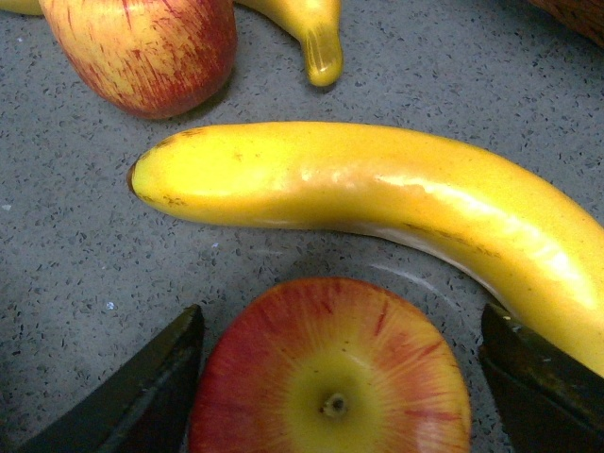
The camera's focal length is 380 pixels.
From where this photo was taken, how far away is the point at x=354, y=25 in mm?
194mm
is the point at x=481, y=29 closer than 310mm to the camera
yes
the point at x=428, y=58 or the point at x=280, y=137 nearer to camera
the point at x=280, y=137
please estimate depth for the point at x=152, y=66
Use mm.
133mm
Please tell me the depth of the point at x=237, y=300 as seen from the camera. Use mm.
148mm
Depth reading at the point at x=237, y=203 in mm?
129mm
